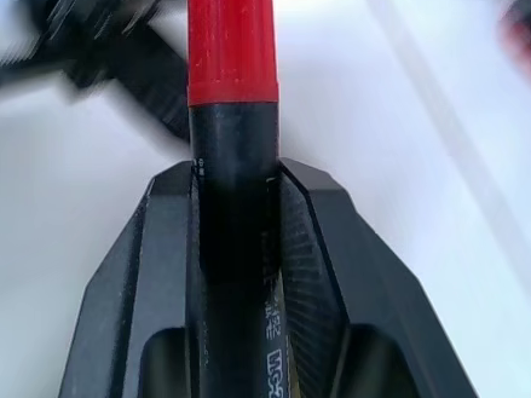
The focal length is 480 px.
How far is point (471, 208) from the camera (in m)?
0.288
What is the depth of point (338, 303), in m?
0.061
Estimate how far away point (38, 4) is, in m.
0.174
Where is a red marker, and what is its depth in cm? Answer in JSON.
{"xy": [232, 27], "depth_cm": 9.2}
